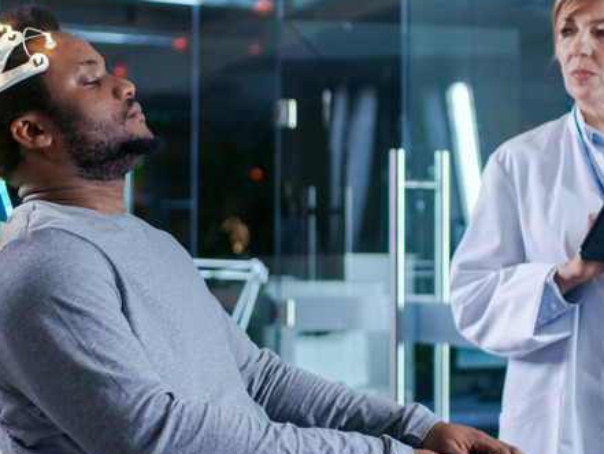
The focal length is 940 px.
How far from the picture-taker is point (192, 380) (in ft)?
4.43

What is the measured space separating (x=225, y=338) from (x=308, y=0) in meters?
2.99

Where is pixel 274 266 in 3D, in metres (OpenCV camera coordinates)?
(-0.13, 0.19, 4.44)

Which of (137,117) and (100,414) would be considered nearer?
(100,414)

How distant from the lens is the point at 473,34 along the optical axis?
3164 mm

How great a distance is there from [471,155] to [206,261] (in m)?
1.41

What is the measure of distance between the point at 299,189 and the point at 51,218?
2.91 m

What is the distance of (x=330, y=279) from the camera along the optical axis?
4049 millimetres

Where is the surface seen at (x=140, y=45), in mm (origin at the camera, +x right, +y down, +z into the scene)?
(-788, -886, 4657)

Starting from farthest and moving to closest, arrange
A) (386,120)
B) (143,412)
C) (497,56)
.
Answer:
1. (386,120)
2. (497,56)
3. (143,412)

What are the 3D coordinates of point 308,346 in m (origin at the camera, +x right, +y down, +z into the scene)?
(0.03, 0.52, 4.14)

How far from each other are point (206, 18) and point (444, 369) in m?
2.27

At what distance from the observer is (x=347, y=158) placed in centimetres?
392

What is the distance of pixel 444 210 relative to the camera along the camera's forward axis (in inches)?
129

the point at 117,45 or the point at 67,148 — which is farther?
the point at 117,45

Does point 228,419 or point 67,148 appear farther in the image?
point 67,148

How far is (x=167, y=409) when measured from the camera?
1.18 metres

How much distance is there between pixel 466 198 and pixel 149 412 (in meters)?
2.17

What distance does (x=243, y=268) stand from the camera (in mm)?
4520

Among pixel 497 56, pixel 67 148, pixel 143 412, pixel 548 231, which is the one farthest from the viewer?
pixel 497 56

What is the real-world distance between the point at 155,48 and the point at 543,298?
3.27 meters

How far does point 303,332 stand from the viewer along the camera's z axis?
416 cm

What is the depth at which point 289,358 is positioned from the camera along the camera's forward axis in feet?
13.7
